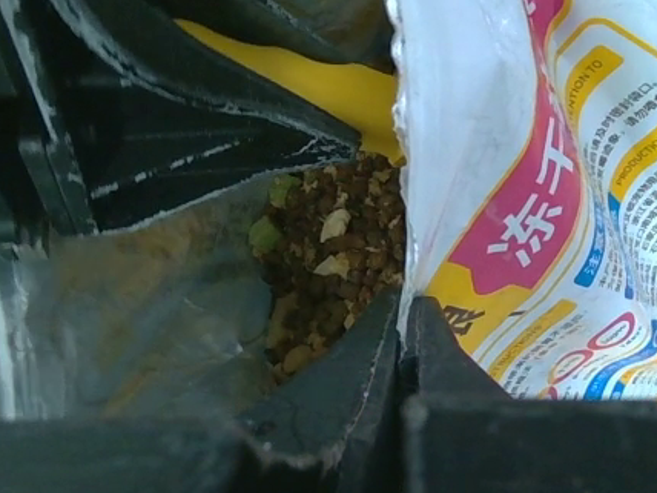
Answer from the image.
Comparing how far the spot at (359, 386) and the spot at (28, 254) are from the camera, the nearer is the spot at (359, 386).
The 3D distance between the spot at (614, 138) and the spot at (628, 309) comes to 5.8 cm.
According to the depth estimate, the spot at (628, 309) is 20.2 cm from the camera.
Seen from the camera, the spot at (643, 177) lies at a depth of 18.6 cm.
